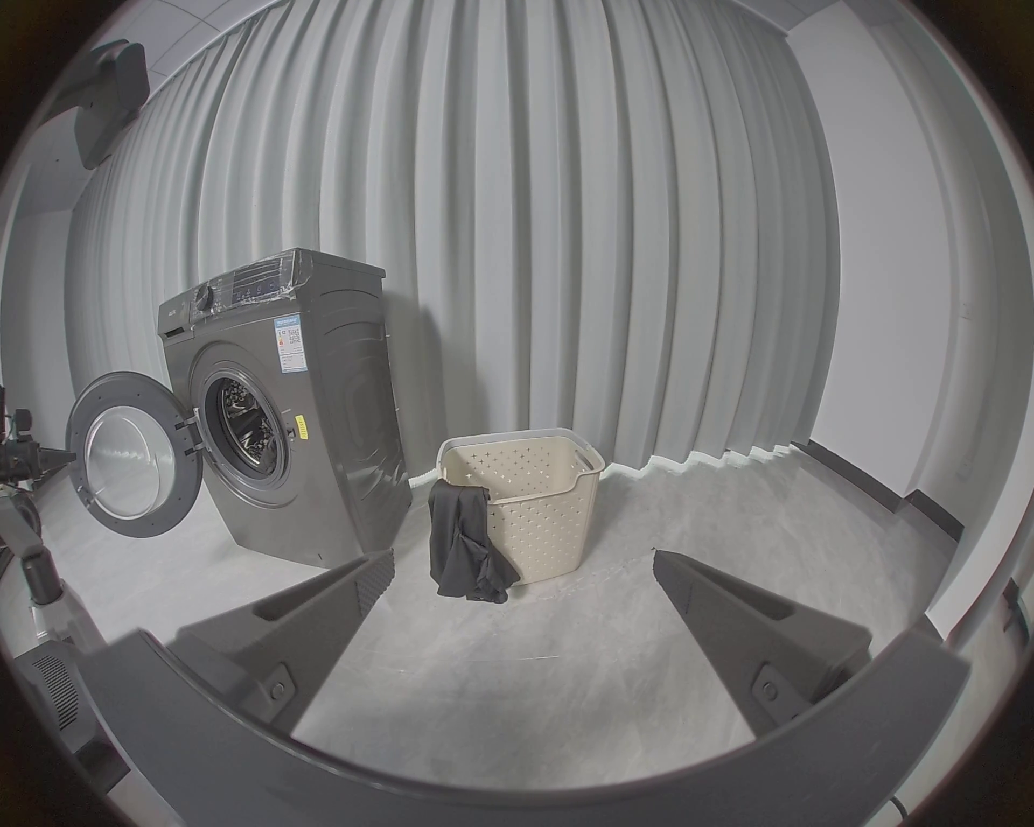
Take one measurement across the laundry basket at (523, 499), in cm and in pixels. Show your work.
Real size ~ 42.0 cm
Edge pixels: (517, 432), (532, 581)
Size in the image = sqrt((532 - 517)**2 + (581 - 432)**2) = 150 px
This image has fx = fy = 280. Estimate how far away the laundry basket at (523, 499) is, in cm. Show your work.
Depth = focal length * real size / size in the image = 280 * 42.0 / 150 = 78.4 cm
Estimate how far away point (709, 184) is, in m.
0.777
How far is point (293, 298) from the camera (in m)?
0.414
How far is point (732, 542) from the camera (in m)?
0.760
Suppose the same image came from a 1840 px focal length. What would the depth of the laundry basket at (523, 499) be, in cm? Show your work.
Depth = focal length * real size / size in the image = 1840 * 42.0 / 150 = 515.2 cm
